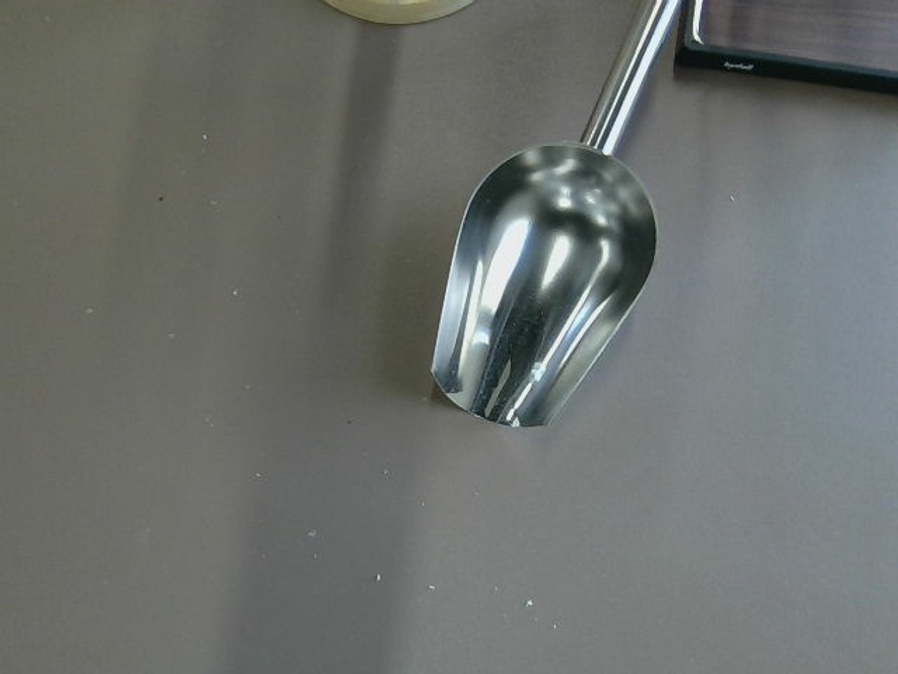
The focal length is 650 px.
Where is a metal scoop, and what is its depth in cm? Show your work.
Pixel: (540, 301)
Opposite edges: (486, 177), (655, 234)
Apparent span = √((655 − 486)² + (234 − 177)²) = 178 px
Physical span ≈ 9.2 cm
Distance from the camera = focal length × physical span / apparent span = 650 × 9.2 / 178 = 33.6 cm
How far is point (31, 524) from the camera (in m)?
0.357
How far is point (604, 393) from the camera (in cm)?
35.8
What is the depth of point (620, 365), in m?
0.359
